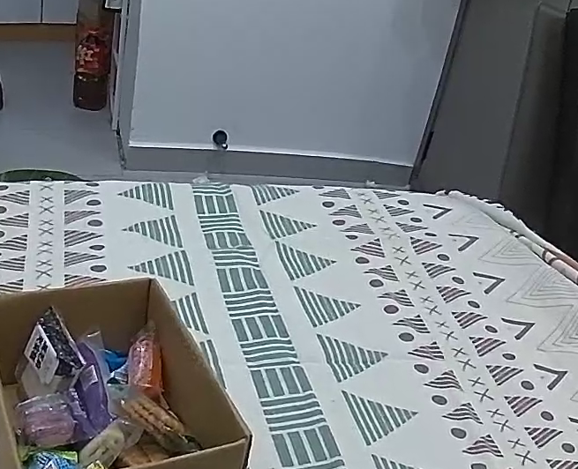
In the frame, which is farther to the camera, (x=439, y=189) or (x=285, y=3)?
(x=439, y=189)

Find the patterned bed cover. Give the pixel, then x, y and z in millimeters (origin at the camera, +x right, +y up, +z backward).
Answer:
(338,320), at (55, -92, -713)

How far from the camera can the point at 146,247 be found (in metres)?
0.764

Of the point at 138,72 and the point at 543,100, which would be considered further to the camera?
the point at 138,72

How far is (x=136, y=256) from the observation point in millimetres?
742

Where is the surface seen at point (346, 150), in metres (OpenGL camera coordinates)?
(0.182, 0.263, -2.037)

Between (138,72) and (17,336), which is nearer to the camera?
(17,336)

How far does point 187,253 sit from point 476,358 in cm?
35.5

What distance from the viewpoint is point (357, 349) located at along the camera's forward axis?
680 mm

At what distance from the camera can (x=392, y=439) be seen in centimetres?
57.9

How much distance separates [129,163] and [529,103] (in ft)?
3.925

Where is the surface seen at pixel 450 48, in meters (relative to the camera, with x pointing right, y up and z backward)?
(0.506, 0.571, -1.919)

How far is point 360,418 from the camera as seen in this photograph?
0.593 meters

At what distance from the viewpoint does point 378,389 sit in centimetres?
63.5

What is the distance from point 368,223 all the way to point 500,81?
1004 millimetres

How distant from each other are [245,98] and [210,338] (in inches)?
51.34

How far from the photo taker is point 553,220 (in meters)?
1.023

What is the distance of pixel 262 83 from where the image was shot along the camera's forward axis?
72.44 inches
